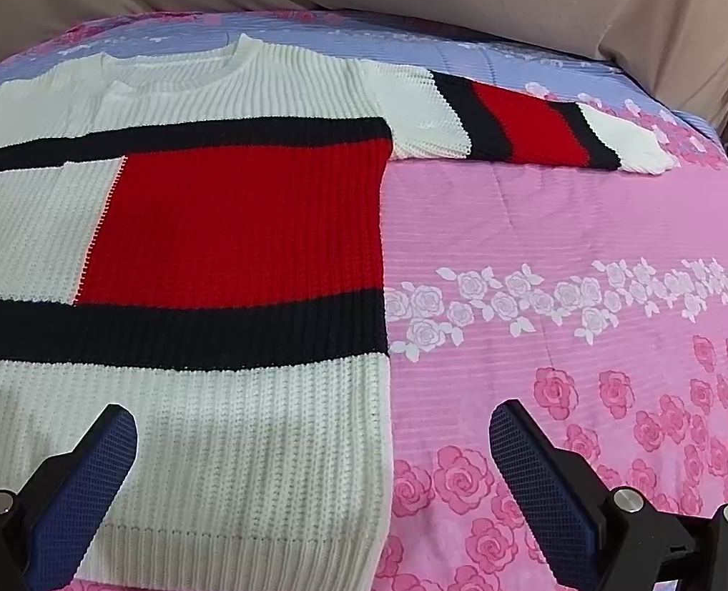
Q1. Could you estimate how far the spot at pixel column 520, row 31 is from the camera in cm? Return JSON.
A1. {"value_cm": 60.1}

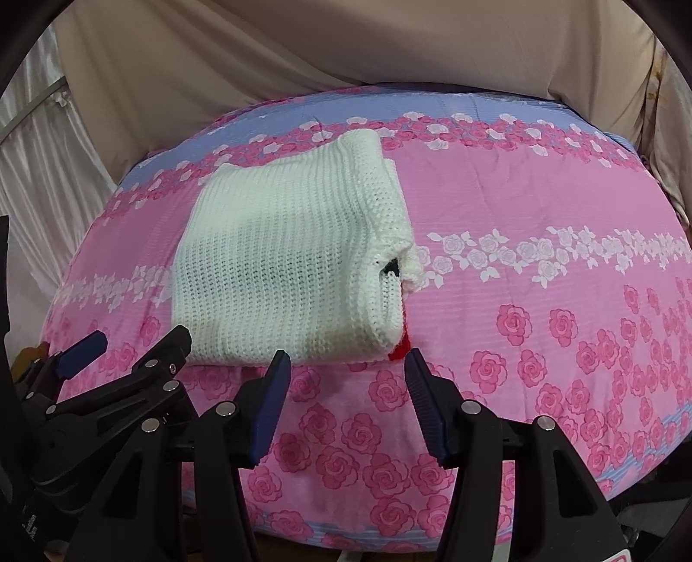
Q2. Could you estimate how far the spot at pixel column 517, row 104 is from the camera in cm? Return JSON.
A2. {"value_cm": 39.3}

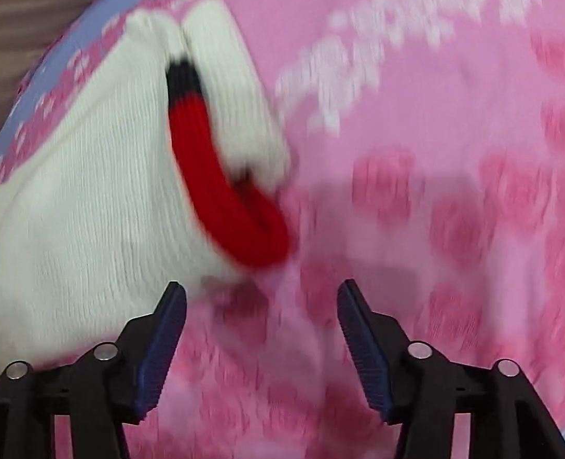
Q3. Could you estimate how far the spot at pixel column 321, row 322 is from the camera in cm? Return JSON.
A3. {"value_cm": 15.0}

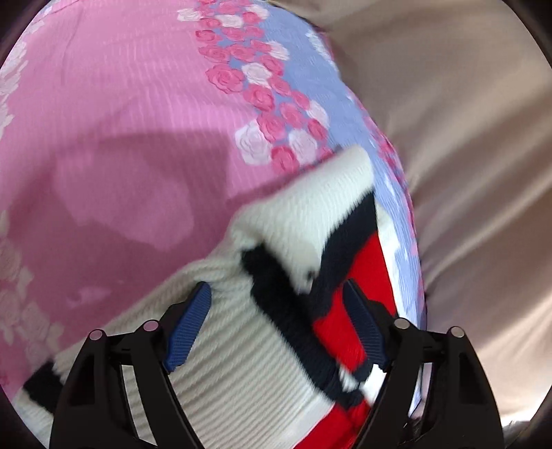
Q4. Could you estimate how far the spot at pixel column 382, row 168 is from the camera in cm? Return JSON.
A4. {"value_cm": 33.1}

